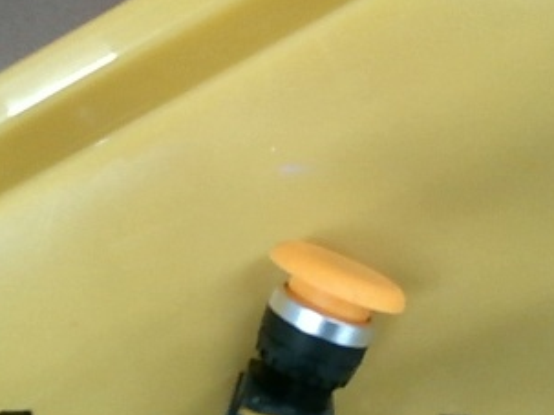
### Do you have the yellow-capped button in sight?
yes

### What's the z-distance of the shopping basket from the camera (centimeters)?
can't see any shopping basket

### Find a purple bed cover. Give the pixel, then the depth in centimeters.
not found

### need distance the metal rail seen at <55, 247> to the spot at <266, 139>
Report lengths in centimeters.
not in frame

### Less than 36 centimeters between the lens and the spot at <280, 403>?
yes

### How much distance separates the camera from the spot at <384, 333> (centimeters)?
21.3

